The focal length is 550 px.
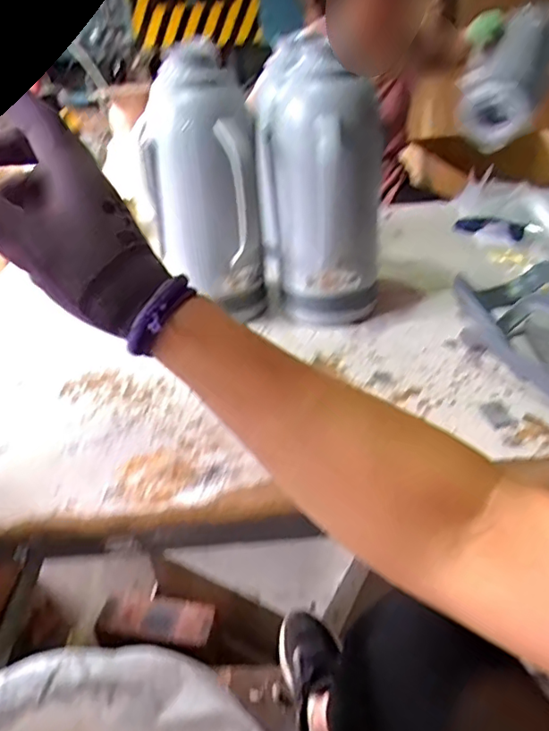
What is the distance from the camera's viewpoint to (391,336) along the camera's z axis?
2.723 ft

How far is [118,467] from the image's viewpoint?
2.028 ft

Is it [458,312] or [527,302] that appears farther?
[458,312]

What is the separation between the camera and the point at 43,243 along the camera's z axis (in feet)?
0.922

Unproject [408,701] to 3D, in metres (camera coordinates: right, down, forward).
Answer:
(0.115, 0.290, 0.478)

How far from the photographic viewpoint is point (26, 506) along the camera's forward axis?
56.7 centimetres

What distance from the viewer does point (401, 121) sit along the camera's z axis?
1.588 m

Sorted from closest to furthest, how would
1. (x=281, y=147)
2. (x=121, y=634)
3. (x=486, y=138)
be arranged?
(x=281, y=147), (x=121, y=634), (x=486, y=138)

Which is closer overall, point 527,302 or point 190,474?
point 190,474

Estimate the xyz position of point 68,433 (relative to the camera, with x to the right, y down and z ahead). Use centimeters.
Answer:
(-25.1, 8.3, 67.5)

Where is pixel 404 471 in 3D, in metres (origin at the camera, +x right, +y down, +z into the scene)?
(0.070, 0.057, 0.298)

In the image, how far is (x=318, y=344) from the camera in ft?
2.722

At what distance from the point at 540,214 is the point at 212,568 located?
100.6cm

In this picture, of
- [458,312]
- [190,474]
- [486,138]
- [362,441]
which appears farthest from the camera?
[486,138]

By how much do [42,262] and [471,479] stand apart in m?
0.253

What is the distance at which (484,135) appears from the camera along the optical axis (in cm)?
149.0

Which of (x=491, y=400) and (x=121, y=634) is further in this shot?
(x=121, y=634)

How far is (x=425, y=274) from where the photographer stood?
3.413ft

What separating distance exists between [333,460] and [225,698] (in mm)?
439

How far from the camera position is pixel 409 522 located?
0.297m

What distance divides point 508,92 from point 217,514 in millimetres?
1136

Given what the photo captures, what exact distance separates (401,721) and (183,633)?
69.1cm

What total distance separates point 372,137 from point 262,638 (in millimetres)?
989
